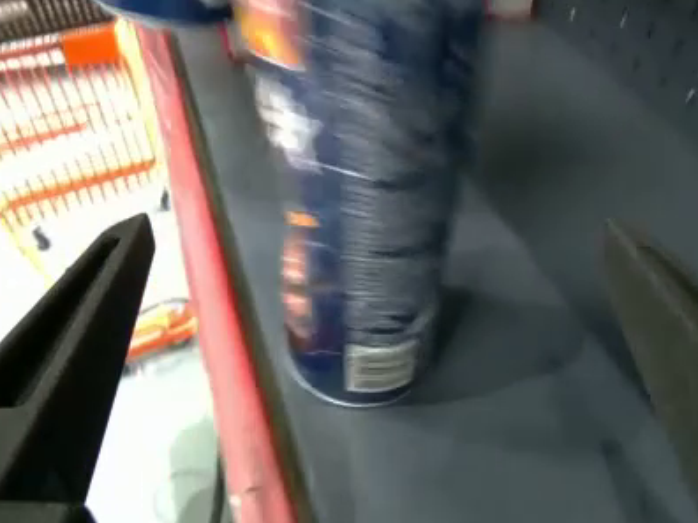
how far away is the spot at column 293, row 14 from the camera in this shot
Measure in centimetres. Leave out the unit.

13.7

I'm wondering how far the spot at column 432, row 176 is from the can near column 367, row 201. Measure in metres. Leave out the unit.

0.020

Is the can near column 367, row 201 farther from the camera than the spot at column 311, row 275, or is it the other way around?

spot at column 311, row 275

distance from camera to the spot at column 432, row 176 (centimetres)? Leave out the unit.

17.0

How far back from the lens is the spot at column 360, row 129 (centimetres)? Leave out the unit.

15.4

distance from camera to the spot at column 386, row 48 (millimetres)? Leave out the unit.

138

